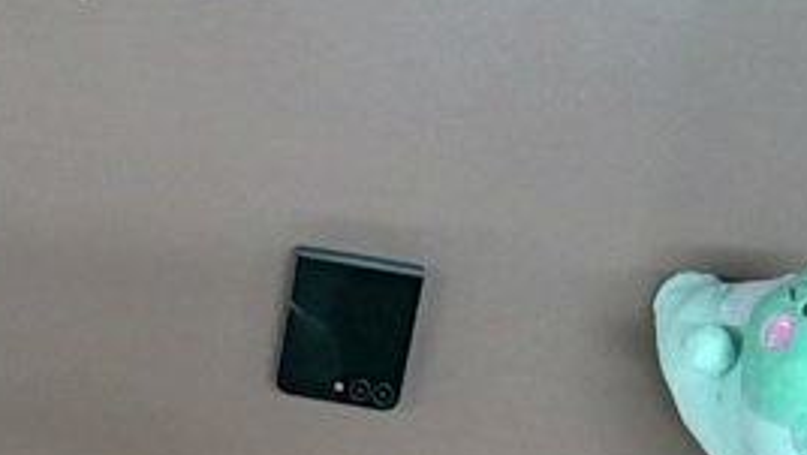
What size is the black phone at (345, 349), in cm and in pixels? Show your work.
Physical span ~ 8.3 cm
Endpoints: (336, 402), (361, 257)
Span in the image = sqrt((361 - 336)**2 + (402 - 257)**2) = 147 px
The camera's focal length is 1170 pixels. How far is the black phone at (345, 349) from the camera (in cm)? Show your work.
Depth = focal length * physical span / span in the image = 1170 * 8.3 / 147 = 66.1 cm
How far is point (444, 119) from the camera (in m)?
0.625
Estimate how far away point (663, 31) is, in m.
0.606
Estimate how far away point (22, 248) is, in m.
0.659
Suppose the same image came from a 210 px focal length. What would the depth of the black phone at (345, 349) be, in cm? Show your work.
Depth = focal length * physical span / span in the image = 210 * 8.3 / 147 = 11.9 cm
